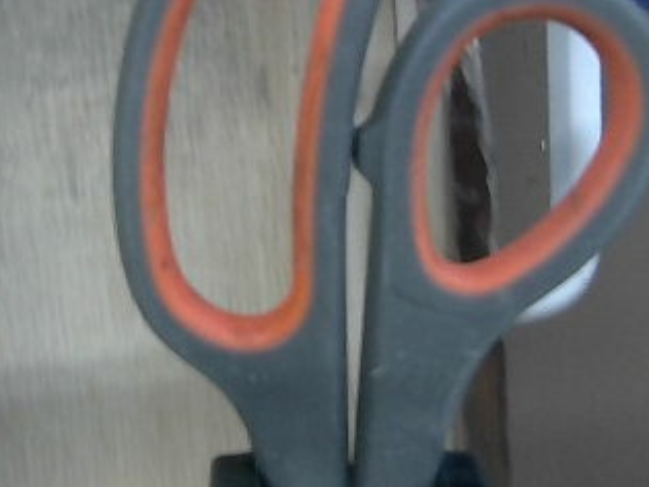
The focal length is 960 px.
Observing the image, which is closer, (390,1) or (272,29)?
(390,1)

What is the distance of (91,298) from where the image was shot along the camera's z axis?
239 millimetres

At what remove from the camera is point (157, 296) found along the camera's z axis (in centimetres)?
13.9

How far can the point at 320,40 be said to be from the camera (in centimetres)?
13.3

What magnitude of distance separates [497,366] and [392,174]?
0.17 metres

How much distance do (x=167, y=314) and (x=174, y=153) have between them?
0.340 feet

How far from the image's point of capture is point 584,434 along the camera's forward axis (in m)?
0.39

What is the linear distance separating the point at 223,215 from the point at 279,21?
0.05 meters

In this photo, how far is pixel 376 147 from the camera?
13.5cm

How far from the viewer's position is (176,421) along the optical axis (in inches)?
9.82

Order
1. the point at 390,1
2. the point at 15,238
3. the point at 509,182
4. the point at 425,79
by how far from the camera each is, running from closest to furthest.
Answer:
the point at 425,79, the point at 390,1, the point at 15,238, the point at 509,182

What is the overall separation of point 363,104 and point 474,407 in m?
0.12

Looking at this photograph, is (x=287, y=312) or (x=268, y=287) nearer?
(x=287, y=312)

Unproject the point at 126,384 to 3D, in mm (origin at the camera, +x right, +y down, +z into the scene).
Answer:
(-51, 36, 245)

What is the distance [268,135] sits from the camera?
0.785 feet

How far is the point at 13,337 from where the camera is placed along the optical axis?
23.8 cm

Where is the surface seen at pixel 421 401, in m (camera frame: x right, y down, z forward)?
(0.014, 0.023, 0.145)

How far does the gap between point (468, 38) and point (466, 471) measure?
0.225ft

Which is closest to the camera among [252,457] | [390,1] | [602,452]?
[252,457]

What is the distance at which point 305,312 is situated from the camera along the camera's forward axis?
5.50 inches

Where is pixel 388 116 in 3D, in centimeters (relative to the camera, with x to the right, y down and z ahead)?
(0.9, -1.8, 13.4)

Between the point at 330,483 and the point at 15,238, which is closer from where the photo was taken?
the point at 330,483

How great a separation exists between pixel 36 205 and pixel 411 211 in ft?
0.42
